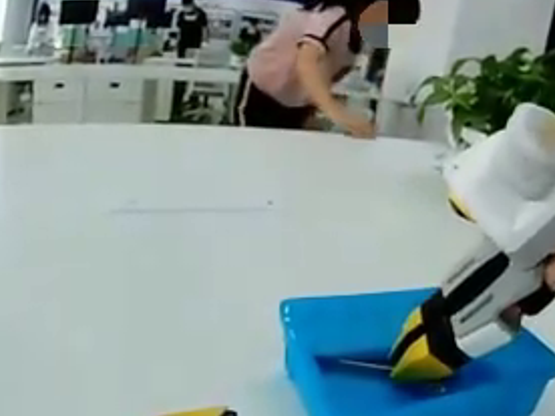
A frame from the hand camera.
Q: distance between point (183, 380) and point (194, 103), in inches? Tell me briefly.
Somewhere around 170.6 in.
distance camera point (324, 163)
In inches, please. Tell me briefly.
Depth: 34.3 in.
Of point (368, 141) and point (183, 380), which one is farther from the camera? Answer in a sentence.
That's point (368, 141).
Find the distance between point (204, 324) and the camera. In inches, please. Tell me briefly.
Approximately 13.7 in.
In terms of distance from the camera, by what margin does point (194, 103) exceed point (457, 165), in inches? Tell me briefly.
162.8 in.
Given 40 in, is point (169, 288) nearer the camera than that?
Yes
